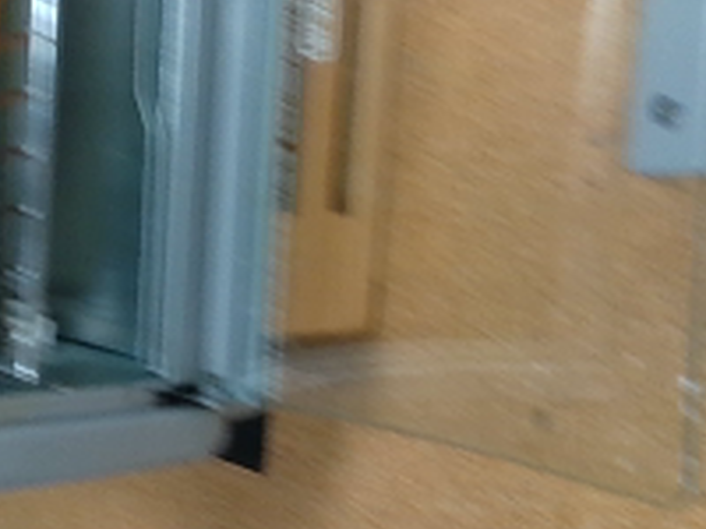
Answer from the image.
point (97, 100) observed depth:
40.6 cm
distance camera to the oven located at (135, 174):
39.0 cm
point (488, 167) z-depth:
36.1 cm
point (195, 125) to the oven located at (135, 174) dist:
4.8 cm
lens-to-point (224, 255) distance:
35.4 cm
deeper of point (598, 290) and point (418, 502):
point (418, 502)
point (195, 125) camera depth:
35.3 cm
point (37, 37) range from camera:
33.0 cm
